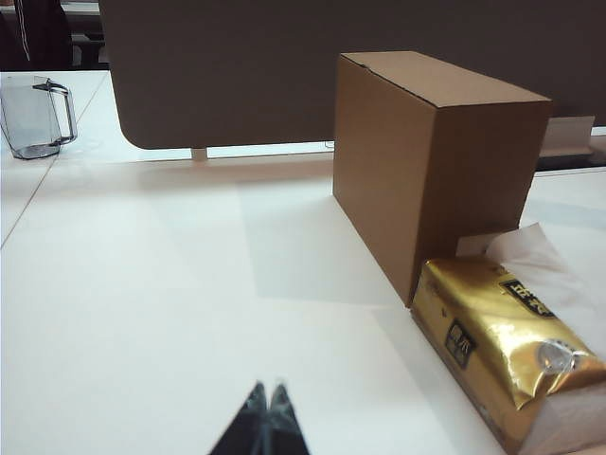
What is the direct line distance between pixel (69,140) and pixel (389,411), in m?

approximately 0.604m

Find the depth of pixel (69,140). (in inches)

approximately 25.4in

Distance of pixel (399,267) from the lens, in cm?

approximately 37.5cm

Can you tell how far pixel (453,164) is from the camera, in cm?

approximately 30.8cm

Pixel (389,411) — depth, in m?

approximately 0.279m

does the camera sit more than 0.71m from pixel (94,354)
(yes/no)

no

